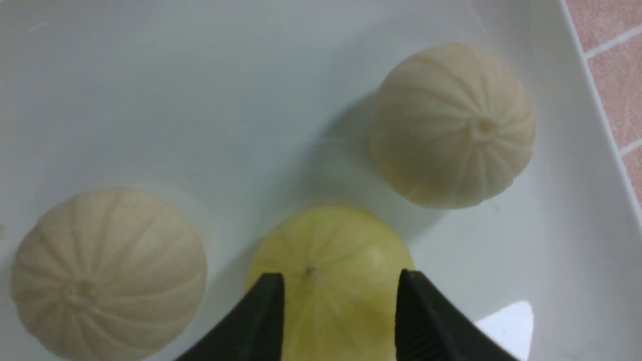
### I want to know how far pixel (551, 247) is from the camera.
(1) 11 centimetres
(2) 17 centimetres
(2)

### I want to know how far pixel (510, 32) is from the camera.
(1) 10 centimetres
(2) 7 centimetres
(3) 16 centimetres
(3)

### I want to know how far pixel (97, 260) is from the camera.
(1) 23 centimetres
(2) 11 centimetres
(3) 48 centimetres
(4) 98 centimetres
(2)

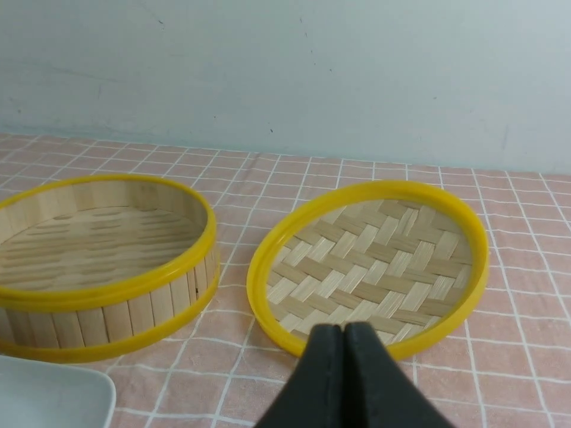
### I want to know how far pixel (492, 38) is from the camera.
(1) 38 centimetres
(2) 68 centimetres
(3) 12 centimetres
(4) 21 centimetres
(2)

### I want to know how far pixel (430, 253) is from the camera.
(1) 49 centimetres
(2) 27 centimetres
(1)

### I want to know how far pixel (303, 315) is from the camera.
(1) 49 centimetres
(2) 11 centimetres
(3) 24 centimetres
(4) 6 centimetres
(1)

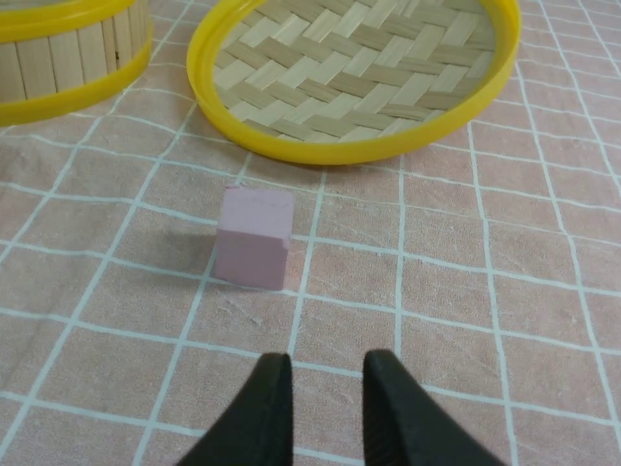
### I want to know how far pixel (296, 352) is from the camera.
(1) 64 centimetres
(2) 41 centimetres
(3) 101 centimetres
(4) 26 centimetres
(4)

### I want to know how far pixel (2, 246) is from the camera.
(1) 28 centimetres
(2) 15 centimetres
(1)

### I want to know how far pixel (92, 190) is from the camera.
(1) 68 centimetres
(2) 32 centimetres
(2)

